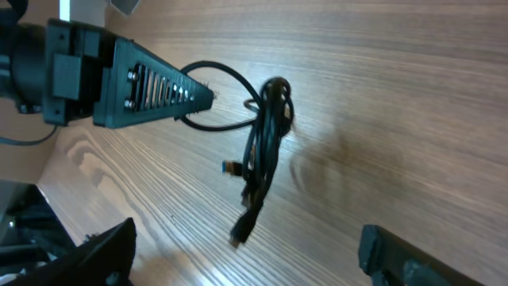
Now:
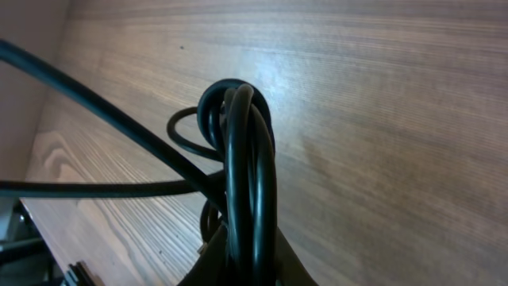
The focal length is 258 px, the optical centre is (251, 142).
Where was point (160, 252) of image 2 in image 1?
[172, 216]
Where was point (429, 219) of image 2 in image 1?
[366, 171]
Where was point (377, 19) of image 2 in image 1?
[340, 47]
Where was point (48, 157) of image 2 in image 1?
[71, 148]
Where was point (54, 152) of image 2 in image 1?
[78, 144]
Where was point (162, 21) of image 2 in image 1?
[188, 42]
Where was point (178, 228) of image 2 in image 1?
[189, 195]
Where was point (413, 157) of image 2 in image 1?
[359, 133]
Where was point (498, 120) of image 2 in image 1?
[406, 108]
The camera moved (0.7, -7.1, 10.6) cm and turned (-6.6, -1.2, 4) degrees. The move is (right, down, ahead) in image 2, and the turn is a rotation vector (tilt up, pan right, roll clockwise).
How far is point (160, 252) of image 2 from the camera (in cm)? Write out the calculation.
Match in image 1: (172, 216)
Lens distortion: small
With the camera's turn undone = (172, 216) rotated by (6.6, 1.2, -4) degrees = (184, 189)
Disparity in y = 189 - 252 = -63 px
Pixels from centre = 189 - 142 = 47 px
Depth = (focal length · move down - pixels from centre · move ahead) / disparity = (258 · (-7.1) - 47 · 10.6) / (-63) = (-1831.8 - 498.2) / (-63) = -2330 / (-63) = 37.0 cm
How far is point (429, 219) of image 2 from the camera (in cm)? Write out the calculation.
Match in image 1: (366, 171)
Lens distortion: small
With the camera's turn undone = (366, 171) rotated by (6.6, 1.2, -4) degrees = (373, 133)
Disparity in y = 133 - 219 = -86 px
Pixels from centre = 133 - 142 = -9 px
Depth = (focal length · move down - pixels from centre · move ahead) / disparity = (258 · (-7.1) - (-9) · 10.6) / (-86) = (-1831.8 - (-95.4)) / (-86) = -1736.4 / (-86) = 20.2 cm
